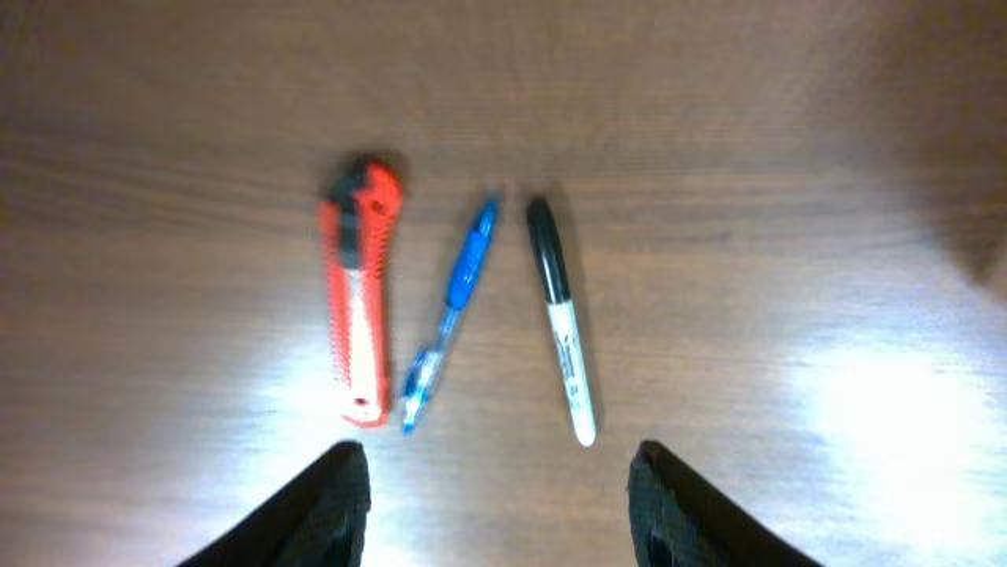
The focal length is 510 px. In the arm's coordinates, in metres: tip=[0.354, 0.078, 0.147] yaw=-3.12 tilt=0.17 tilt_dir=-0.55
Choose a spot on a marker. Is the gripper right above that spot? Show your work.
Marker: pixel (543, 233)
Spot straight below the gripper: (550, 241)
Gap right in the image ≈ -0.003 m
Gap up in the image ≈ 0.004 m
Image right, in the arm's axes = (cos(yaw), sin(yaw)) = (cos(-3.12), sin(-3.12)) = (-1.000, -0.022)
Image up, in the arm's axes = (-sin(yaw), cos(yaw)) = (0.022, -1.000)
Move = gap right * image right + gap up * image up = -0.003 * (-1.000, -0.022) + 0.004 * (0.022, -1.000) = (0.003, -0.004) m
Goal = tip + move = (0.354, 0.078) + (0.003, -0.004) = (0.357, 0.074) m
Length of the move = sqrt(0.003^2 + (-0.004)^2) = 0.005 m
Lined up (within 0.02 m)? 0.005 < 0.02, so yes
